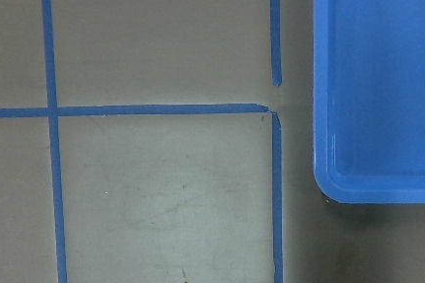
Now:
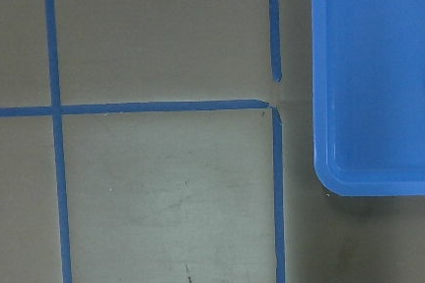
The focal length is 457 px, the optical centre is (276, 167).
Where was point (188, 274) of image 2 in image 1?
[185, 279]
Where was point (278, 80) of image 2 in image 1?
[278, 84]
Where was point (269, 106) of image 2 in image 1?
[269, 111]
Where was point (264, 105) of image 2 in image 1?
[264, 109]
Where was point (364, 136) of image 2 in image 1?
[365, 142]
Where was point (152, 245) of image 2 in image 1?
[148, 249]
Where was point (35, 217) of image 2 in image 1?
[30, 220]
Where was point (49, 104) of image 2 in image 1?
[46, 105]
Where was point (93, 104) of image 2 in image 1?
[89, 105]
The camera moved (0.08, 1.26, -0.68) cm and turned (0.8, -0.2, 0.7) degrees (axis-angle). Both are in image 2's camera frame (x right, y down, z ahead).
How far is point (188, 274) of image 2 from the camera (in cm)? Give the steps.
Match in image 1: (185, 279)
Lens distortion: small
With the camera's turn undone = (185, 279) rotated by (-0.8, 0.2, -0.7) degrees = (188, 287)
Parallax in y = 287 - 274 = 13 px
Pixels from centre = 287 - 167 = 120 px
Depth = (focal length * move down - pixels from centre * move ahead) / parallax = (457 * 1.26 - 120 * (-0.68)) / 13 = (575.82 - (-81.6)) / 13 = 657.42 / 13 = 50.6 cm
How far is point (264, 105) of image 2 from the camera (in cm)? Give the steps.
Match in image 1: (264, 109)
Lens distortion: small
With the camera's turn undone = (264, 109) rotated by (-0.8, 0.2, -0.7) degrees = (265, 116)
Parallax in y = 116 - 105 = 11 px
Pixels from centre = 116 - 167 = -51 px
Depth = (focal length * move down - pixels from centre * move ahead) / parallax = (457 * 1.26 - (-51) * (-0.68)) / 11 = (575.82 - 34.68) / 11 = 541.14 / 11 = 49.2 cm
